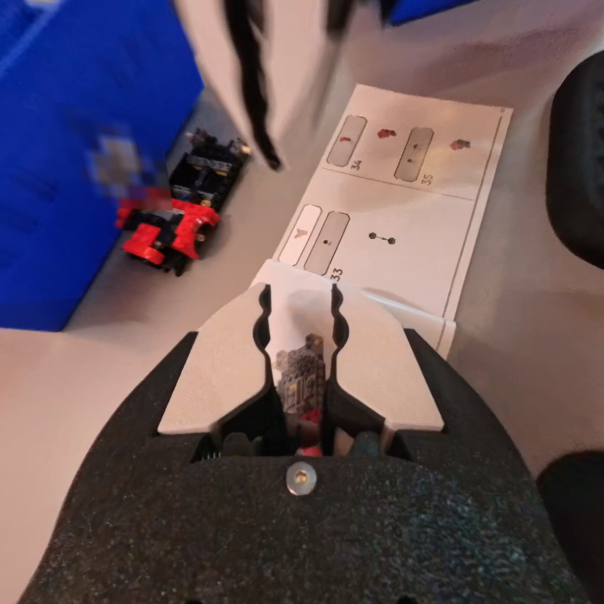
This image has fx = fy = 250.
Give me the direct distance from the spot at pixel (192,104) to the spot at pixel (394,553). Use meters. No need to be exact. 0.33 meters
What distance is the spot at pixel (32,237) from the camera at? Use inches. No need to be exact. 6 inches
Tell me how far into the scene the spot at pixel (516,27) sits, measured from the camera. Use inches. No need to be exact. 9 inches
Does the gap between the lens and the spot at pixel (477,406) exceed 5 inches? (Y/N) N
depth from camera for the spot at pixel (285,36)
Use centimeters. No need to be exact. 9 centimeters
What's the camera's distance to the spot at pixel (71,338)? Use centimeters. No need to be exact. 19 centimeters
